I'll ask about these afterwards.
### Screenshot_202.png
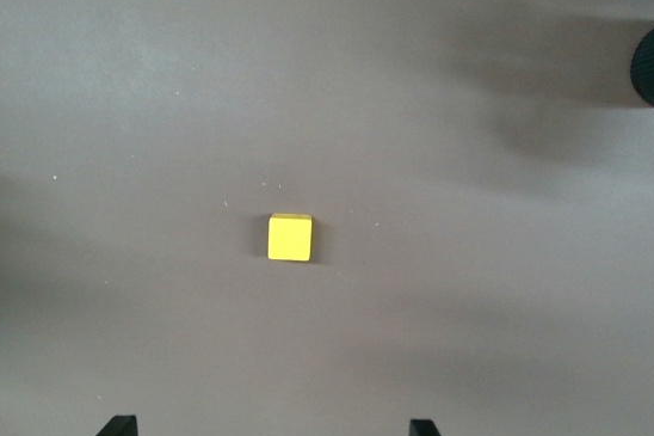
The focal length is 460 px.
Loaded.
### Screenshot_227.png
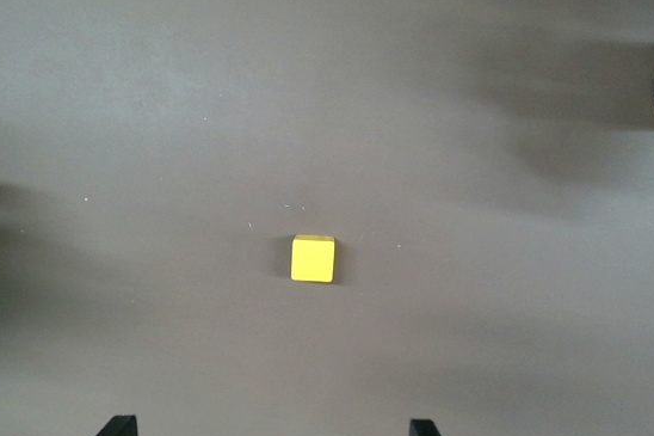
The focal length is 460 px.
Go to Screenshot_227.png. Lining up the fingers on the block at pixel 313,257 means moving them 20 millimetres to the right and 20 millimetres up.
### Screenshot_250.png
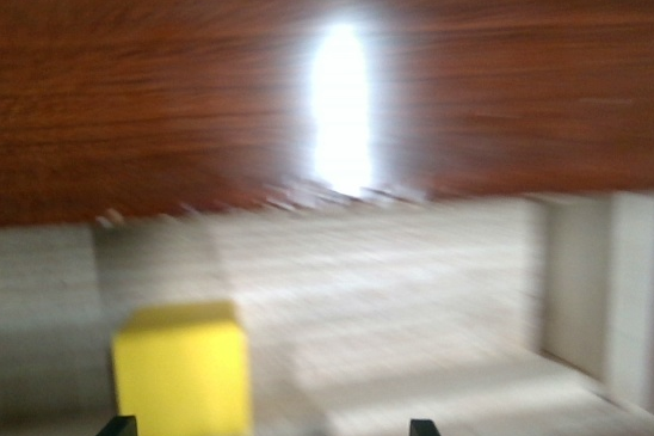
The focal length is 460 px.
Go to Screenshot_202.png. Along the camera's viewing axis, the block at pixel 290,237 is 542 millimetres out.
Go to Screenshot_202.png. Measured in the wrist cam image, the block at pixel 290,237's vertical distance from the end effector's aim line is 45 millimetres up.
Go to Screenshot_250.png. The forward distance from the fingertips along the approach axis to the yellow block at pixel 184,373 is 41 millimetres.
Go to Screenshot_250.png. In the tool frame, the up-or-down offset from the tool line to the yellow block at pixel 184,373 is 6 millimetres up.
